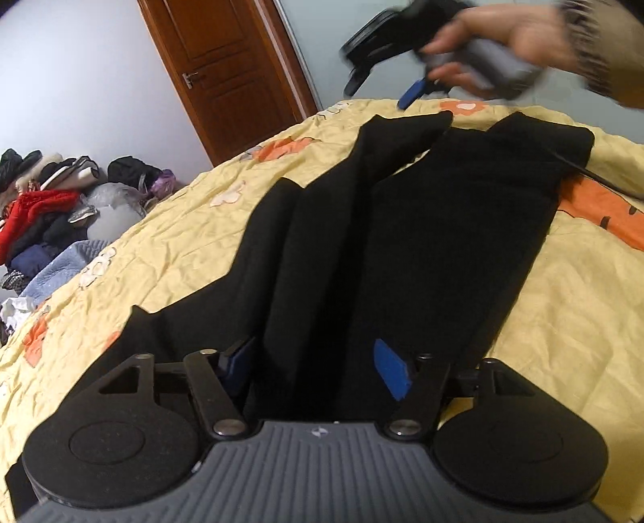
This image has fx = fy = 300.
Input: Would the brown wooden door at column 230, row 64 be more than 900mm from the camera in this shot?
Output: yes
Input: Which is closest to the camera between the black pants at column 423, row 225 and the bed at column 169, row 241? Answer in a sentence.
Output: The black pants are the nearer one.
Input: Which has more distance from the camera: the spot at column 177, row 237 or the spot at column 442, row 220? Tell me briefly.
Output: The spot at column 177, row 237, by depth.
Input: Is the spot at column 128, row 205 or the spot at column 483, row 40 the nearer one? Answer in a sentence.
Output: The spot at column 483, row 40 is nearer.
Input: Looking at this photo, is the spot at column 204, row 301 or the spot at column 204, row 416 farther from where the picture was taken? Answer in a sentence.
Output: My answer is the spot at column 204, row 301.
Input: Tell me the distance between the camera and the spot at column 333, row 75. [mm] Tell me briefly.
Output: 1056mm or so.
